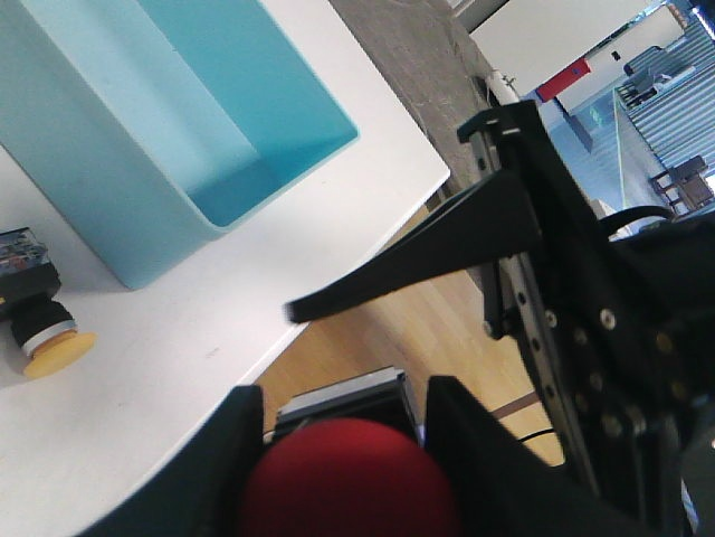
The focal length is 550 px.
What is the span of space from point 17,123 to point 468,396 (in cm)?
35.2

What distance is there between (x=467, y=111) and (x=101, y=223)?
42.06 inches

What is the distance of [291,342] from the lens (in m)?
0.456

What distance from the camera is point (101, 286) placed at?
1.189 ft

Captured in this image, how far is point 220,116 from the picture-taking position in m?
0.514

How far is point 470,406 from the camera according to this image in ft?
0.323

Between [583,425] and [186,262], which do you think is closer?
[583,425]

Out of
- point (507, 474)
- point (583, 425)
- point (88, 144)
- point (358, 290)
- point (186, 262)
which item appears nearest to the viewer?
point (507, 474)

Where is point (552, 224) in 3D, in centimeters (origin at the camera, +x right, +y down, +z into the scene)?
(6.7, -0.8, 19.0)

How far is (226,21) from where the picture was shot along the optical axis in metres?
0.520

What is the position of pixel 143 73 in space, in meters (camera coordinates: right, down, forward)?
(-0.176, -0.143, 0.457)

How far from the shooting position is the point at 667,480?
0.567 feet

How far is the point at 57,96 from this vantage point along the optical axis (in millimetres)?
320

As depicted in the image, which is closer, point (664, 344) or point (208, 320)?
point (664, 344)

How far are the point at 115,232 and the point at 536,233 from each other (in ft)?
0.895

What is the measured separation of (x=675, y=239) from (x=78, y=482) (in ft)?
1.033

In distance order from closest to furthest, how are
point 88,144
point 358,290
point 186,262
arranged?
point 358,290, point 88,144, point 186,262

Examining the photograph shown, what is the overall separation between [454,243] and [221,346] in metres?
0.280

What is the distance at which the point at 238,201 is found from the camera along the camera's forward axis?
0.480m

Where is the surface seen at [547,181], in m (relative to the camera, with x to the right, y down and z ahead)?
(0.064, -0.022, 0.187)

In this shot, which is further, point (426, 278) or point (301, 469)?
point (426, 278)

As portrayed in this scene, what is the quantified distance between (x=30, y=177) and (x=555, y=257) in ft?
1.092

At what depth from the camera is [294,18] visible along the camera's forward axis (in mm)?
806
